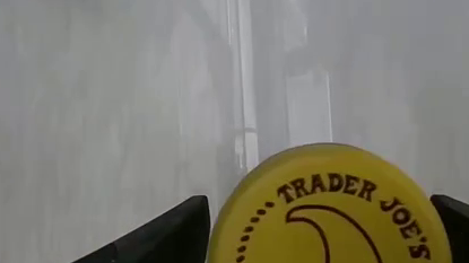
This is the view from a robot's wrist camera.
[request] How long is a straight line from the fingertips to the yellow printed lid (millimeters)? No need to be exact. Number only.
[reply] 41
